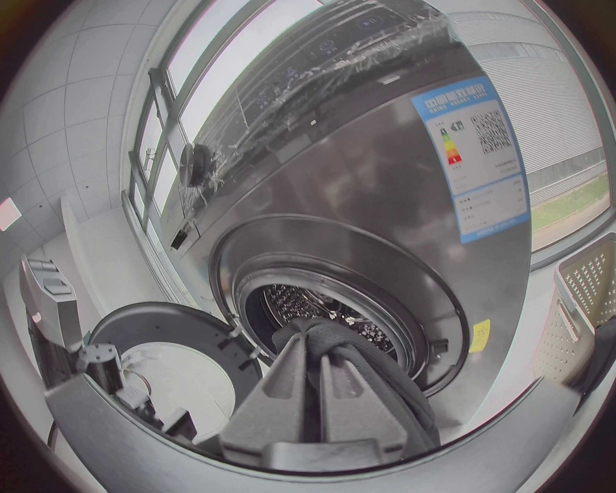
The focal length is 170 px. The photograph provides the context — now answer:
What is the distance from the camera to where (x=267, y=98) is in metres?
0.107

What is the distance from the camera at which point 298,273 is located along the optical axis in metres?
0.190

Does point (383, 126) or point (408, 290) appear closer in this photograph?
point (383, 126)

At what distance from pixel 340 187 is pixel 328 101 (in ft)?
0.213

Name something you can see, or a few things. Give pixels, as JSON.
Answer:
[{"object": "bunched cloth", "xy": [350, 354]}]

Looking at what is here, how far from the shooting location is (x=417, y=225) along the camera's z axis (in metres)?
0.110

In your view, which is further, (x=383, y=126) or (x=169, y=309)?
(x=169, y=309)

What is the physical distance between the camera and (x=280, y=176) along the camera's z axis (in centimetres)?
14.0

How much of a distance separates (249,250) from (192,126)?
1.546m

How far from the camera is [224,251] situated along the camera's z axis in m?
0.241

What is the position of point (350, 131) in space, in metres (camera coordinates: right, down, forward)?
(0.029, -0.081, 0.102)

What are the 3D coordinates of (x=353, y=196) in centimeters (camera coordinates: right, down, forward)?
(3.4, -3.8, 12.2)

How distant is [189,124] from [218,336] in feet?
5.366

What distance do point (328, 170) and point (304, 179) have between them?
0.073ft

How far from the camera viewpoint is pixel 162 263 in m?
2.618

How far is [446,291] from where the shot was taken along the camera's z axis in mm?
120

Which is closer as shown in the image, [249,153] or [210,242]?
[249,153]

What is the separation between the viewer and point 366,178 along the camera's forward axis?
0.369ft
